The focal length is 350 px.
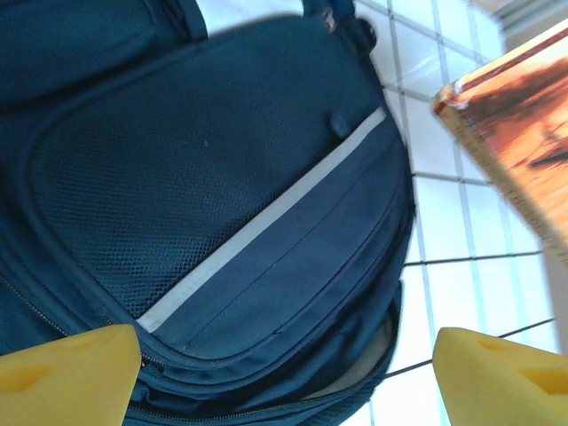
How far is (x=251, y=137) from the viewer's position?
21.0 centimetres

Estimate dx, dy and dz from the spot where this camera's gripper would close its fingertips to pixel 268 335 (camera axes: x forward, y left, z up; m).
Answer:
(0.105, 0.009, -0.034)

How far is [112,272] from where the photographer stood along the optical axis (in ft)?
0.515

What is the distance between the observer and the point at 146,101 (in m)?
0.180

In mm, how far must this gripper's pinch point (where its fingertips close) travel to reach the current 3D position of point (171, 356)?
95

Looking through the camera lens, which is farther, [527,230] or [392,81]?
[527,230]

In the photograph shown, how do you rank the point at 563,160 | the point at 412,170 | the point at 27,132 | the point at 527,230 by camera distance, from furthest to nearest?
1. the point at 527,230
2. the point at 412,170
3. the point at 563,160
4. the point at 27,132

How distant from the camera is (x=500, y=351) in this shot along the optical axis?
76 millimetres

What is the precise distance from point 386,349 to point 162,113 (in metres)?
0.213

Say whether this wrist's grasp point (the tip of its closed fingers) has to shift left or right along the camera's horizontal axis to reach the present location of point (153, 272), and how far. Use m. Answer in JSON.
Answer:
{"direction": "left", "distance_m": 0.063}

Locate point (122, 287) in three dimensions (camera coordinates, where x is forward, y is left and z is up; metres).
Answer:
(0.159, 0.073, -0.033)

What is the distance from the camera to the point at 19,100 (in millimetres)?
151

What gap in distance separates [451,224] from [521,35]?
17.69 inches

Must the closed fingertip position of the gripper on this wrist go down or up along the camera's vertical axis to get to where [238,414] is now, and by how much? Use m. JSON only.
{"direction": "down", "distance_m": 0.075}

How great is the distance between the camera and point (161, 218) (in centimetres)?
17.1

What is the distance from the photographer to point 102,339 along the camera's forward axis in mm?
81

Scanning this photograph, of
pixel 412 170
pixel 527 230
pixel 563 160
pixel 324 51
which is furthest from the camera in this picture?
pixel 527 230

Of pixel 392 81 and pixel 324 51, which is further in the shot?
pixel 392 81

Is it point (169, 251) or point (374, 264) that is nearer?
point (169, 251)

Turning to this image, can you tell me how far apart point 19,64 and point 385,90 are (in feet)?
1.119

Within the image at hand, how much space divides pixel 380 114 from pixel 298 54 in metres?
0.080

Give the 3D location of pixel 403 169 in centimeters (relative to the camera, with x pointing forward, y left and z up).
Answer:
(28.7, -9.9, 3.7)

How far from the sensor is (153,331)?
162 mm

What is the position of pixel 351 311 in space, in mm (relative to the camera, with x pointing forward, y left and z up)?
(250, -49, -68)

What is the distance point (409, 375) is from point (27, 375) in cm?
34.2

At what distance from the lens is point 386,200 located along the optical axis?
10.29 inches

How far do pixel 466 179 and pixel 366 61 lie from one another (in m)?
0.234
